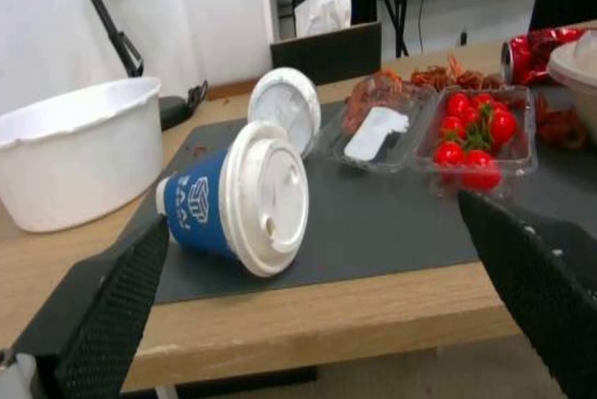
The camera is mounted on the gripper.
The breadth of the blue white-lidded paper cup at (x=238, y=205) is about 4 in.
